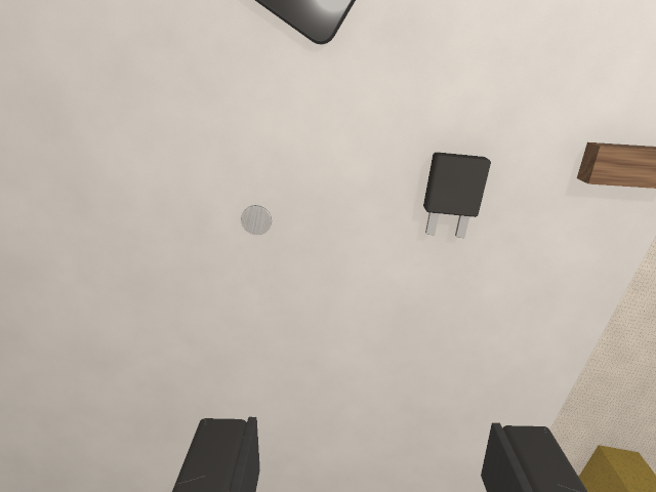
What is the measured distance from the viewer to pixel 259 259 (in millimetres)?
328

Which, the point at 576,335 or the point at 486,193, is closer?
the point at 486,193

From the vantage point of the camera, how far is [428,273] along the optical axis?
32.6 cm

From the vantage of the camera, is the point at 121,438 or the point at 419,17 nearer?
the point at 419,17

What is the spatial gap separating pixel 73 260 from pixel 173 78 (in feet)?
0.565

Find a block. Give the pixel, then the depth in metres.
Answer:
[618, 165], 0.272 metres

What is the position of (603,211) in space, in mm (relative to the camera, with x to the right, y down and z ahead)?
(200, -25, 300)

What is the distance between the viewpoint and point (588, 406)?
129.1 cm

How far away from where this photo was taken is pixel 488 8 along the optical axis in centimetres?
25.4

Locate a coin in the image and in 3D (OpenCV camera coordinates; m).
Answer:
(256, 219), at (-0.054, -0.020, 0.313)

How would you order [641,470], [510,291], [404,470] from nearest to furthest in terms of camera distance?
1. [510,291]
2. [404,470]
3. [641,470]

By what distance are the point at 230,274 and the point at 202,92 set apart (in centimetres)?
13.8

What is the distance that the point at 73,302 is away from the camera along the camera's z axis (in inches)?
13.87

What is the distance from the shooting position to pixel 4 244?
1.094 feet

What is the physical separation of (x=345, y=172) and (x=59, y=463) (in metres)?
0.426

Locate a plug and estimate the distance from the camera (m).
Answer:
(455, 189), 0.284 m

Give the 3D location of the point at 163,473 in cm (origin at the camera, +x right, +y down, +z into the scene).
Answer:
(-17.1, 23.6, 43.0)

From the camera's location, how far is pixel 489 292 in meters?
0.330

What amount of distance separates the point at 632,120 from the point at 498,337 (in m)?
0.185

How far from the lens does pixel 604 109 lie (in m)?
0.273
